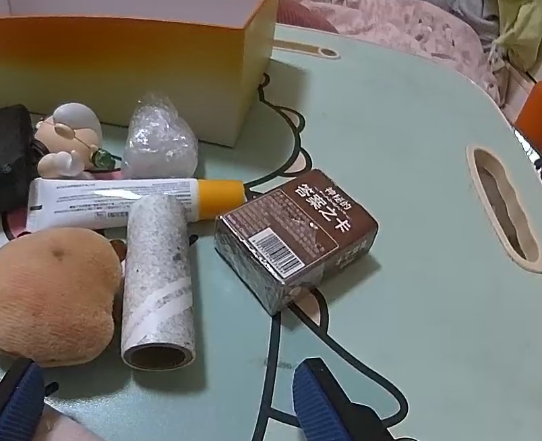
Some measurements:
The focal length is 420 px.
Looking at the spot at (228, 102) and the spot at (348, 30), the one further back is the spot at (348, 30).
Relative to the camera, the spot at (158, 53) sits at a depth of 0.180 m.
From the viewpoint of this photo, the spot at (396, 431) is 0.130 m away.
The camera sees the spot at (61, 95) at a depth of 0.204 m.
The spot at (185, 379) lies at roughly 0.131 m from the camera.
